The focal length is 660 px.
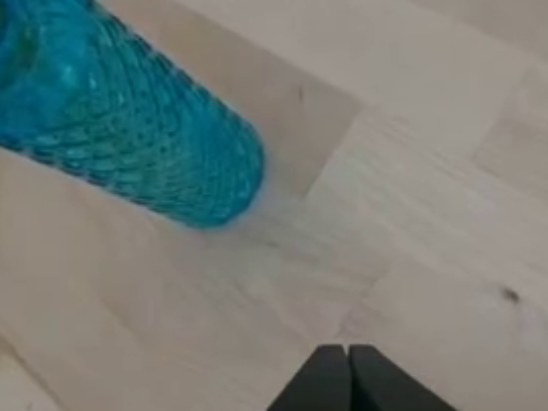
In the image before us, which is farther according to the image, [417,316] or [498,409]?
[417,316]

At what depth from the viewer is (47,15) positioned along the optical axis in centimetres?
19.0

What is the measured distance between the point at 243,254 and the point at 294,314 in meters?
0.036

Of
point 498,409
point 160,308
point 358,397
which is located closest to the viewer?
point 358,397

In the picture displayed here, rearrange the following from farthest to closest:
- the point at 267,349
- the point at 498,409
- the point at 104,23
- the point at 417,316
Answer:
the point at 267,349 > the point at 417,316 > the point at 498,409 > the point at 104,23

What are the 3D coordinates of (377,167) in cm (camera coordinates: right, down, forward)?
(4.2, -1.5, 26.8)

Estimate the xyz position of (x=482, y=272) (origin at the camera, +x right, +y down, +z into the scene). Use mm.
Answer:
(77, 25, 239)

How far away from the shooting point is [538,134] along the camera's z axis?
9.60 inches

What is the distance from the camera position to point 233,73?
1.015 feet

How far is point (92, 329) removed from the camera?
307mm

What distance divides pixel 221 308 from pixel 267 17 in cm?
13.5

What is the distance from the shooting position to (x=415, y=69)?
0.272 meters

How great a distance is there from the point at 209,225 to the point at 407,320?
0.317 ft

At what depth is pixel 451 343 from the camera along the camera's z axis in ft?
0.778

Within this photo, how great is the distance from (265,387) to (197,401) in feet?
0.107

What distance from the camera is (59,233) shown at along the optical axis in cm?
33.0

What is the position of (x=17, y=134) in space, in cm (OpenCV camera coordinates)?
(-7.4, -2.0, 19.2)

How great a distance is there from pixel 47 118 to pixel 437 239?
0.476 feet

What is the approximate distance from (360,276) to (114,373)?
0.123 metres

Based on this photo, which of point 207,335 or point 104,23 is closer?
point 104,23

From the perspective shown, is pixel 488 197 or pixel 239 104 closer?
pixel 488 197

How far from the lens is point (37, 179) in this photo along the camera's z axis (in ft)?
1.134

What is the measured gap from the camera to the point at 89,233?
0.322 m
